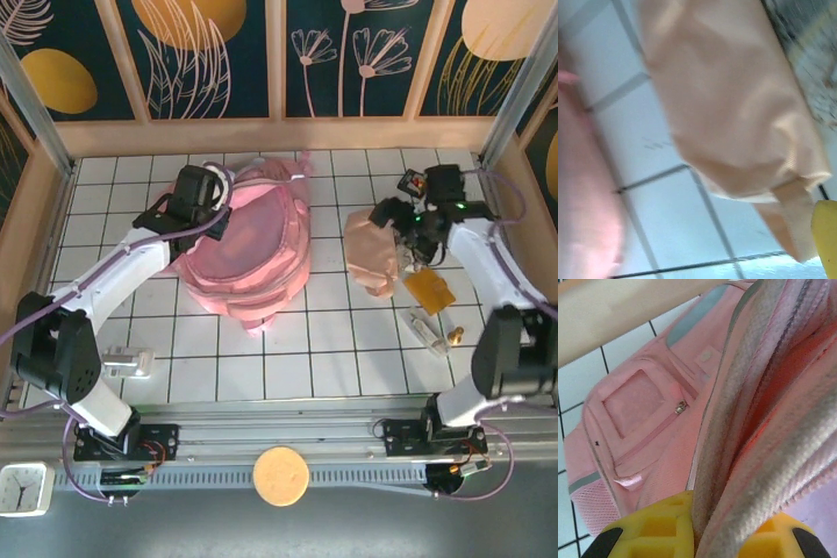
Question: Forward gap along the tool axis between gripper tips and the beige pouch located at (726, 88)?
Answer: Depth-wise, along the approach, the beige pouch located at (726, 88) lies in front of the fingers by 13.4 centimeters.

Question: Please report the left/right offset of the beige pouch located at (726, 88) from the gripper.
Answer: The lateral shift required before the jaws line up with the beige pouch located at (726, 88) is 4.1 centimeters to the right.

